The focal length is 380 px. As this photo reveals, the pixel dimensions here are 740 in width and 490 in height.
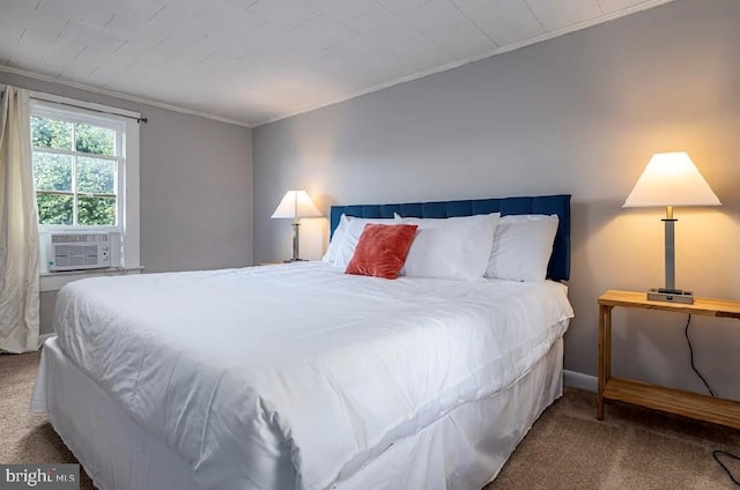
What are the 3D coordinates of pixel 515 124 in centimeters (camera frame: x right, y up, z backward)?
(105, 88, -277)

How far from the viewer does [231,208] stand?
4793 mm

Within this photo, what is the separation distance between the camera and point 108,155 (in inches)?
150

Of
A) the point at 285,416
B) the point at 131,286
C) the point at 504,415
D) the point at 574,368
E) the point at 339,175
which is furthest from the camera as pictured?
the point at 339,175

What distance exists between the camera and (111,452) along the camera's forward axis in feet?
4.51

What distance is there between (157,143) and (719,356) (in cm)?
493

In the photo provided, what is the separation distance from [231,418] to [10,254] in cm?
355

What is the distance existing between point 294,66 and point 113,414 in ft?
8.97

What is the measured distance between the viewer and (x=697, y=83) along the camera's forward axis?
2.12m

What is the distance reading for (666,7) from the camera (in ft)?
7.21

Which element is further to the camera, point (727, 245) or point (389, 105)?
point (389, 105)

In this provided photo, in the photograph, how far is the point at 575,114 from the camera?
2.51m

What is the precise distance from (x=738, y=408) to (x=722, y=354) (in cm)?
35

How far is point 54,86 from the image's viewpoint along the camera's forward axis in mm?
3455

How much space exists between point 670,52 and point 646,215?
94 cm

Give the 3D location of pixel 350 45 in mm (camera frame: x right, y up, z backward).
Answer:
(-139, 1449, -2773)

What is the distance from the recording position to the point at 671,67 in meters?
2.19

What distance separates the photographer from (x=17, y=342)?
125 inches

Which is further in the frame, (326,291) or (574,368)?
(574,368)

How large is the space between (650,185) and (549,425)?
4.47 feet

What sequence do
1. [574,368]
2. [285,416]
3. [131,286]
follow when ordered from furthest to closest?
[574,368], [131,286], [285,416]

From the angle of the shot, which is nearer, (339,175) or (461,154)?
(461,154)

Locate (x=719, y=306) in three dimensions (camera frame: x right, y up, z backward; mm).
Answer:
(1651, -292, -1802)
